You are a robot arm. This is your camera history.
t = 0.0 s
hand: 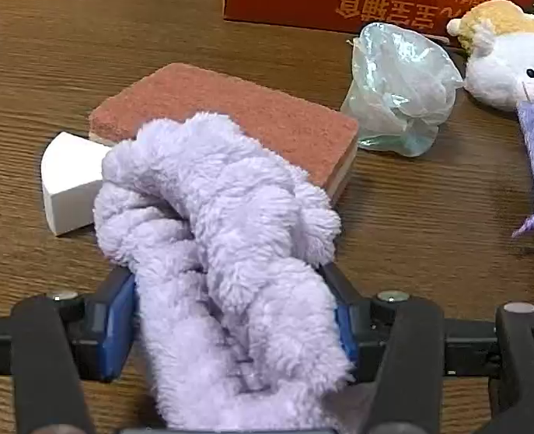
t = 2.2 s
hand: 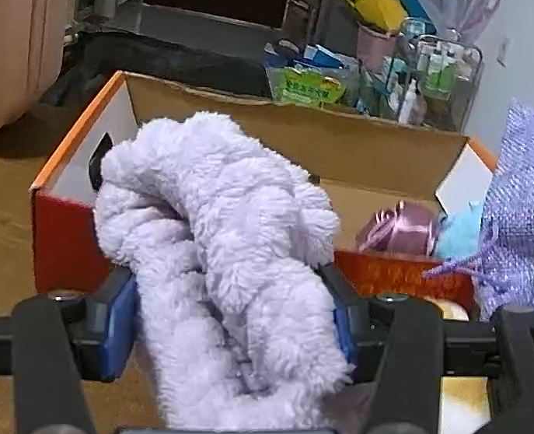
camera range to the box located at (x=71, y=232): 295mm
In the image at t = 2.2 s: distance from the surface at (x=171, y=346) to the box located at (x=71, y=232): 195mm
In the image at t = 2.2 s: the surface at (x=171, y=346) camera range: 119mm
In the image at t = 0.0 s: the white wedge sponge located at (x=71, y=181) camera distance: 204mm
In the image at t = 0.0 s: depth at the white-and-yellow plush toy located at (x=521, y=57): 347mm
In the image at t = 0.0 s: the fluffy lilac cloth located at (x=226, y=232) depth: 122mm
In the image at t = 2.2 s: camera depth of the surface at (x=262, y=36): 4399mm
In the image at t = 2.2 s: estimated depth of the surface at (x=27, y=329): 91mm
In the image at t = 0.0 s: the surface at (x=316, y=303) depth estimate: 113mm
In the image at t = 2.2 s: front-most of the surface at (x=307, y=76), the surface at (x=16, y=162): the surface at (x=16, y=162)
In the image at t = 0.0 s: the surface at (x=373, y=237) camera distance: 243mm
